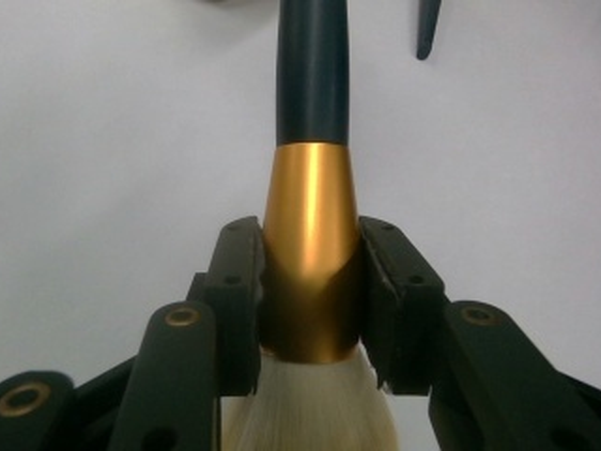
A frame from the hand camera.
Operator: Is the spot at (x=556, y=352) more remote from the camera than the spot at (x=500, y=117)?
Robot: no
Operator: The spot at (x=451, y=250) — depth? I need it in meters. Leave out the unit.
Robot: 0.22
Operator: Which one's further back, the spot at (x=337, y=277) or the spot at (x=470, y=62)?
Robot: spot at (x=470, y=62)
Operator: Identify the one closer to the camera: the spot at (x=322, y=164) or the spot at (x=138, y=94).
Robot: spot at (x=322, y=164)
